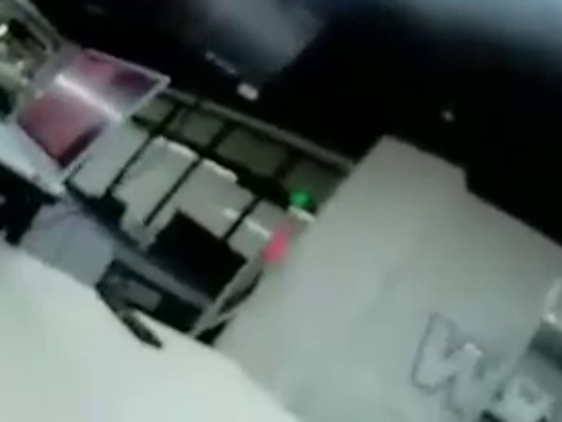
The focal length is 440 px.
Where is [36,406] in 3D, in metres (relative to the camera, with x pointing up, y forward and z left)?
(-0.152, 0.305, 0.214)

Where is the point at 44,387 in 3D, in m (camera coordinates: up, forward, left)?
(-0.152, 0.345, 0.227)

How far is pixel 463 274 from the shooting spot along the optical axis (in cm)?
283.1

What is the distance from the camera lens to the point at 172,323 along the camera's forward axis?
2.798m

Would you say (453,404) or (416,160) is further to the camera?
(416,160)

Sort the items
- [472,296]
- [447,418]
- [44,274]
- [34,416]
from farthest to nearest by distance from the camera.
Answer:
1. [472,296]
2. [447,418]
3. [44,274]
4. [34,416]

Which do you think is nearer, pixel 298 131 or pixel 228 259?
pixel 228 259

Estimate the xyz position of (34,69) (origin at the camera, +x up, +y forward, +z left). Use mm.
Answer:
(2120, 5100, 3295)

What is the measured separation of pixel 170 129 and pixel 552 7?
14.395 feet

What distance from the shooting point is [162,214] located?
4.664 meters

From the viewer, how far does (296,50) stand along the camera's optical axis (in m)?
0.704

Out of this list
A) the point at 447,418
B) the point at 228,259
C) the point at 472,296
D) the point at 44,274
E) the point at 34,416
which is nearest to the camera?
the point at 34,416

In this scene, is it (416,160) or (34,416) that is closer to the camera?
(34,416)

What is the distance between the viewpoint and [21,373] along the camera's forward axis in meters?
0.336

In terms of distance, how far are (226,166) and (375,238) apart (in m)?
2.147

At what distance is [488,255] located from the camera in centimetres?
284.2

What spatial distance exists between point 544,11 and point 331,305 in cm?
233.3

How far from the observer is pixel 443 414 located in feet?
7.920

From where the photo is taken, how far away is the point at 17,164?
571 mm

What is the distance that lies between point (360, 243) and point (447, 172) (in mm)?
887

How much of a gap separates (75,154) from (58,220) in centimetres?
213.5

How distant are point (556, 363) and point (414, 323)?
1000 millimetres

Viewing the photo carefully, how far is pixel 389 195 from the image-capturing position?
10.637 feet
